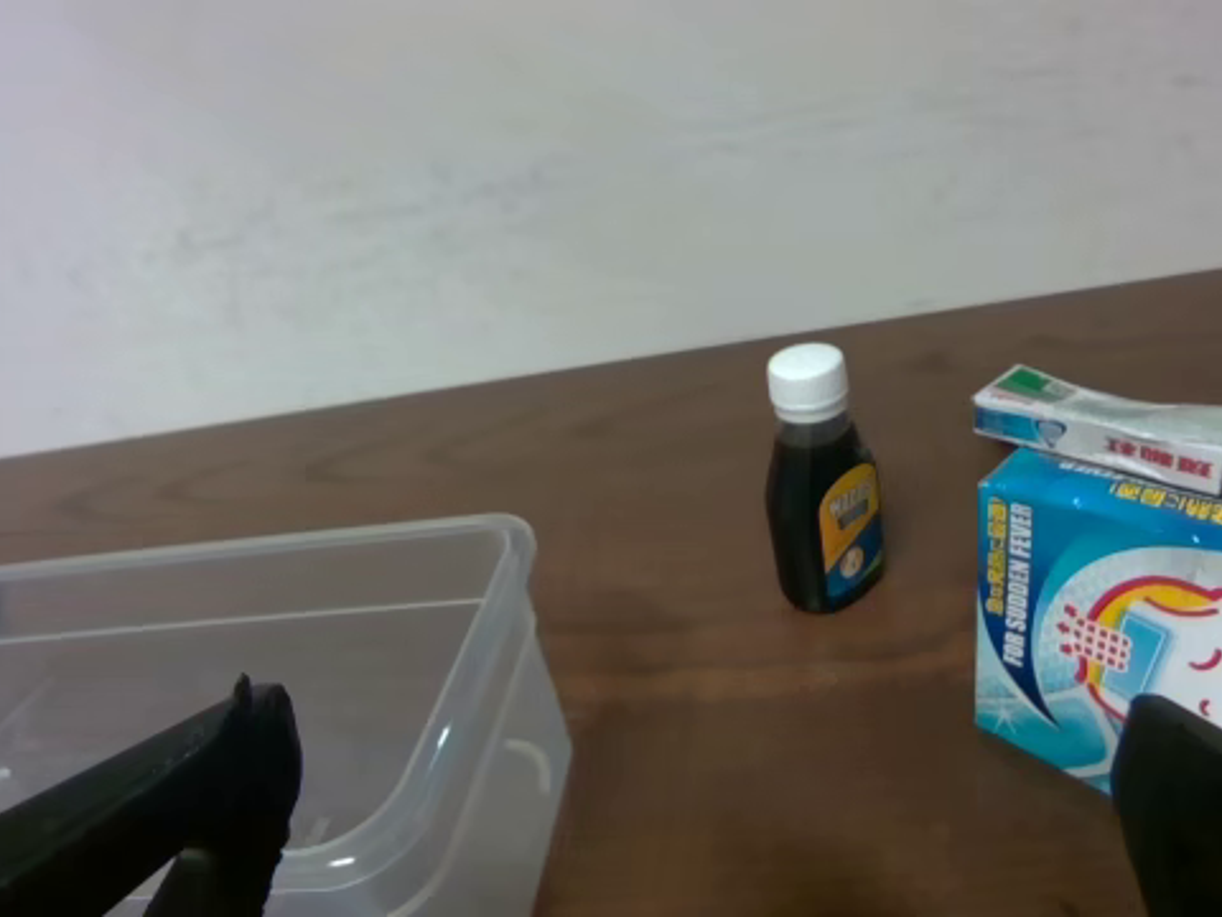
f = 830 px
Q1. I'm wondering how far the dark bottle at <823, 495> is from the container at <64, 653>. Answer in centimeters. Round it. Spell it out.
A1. thirty-one centimetres

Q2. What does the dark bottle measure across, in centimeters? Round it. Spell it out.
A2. four centimetres

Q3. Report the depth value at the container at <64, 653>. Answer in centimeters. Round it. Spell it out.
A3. thirty-three centimetres

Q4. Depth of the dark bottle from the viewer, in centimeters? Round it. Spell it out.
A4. thirty-three centimetres

